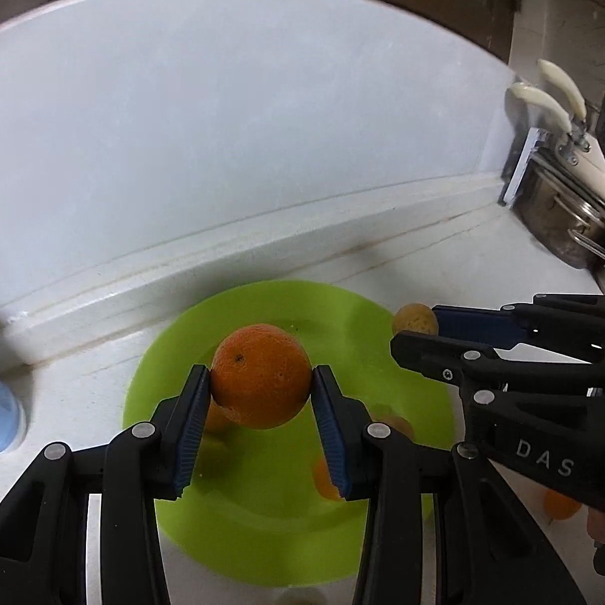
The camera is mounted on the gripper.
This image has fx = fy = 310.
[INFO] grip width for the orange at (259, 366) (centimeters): 3.7
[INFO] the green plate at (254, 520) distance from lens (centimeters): 14.2
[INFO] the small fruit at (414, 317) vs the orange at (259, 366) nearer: orange
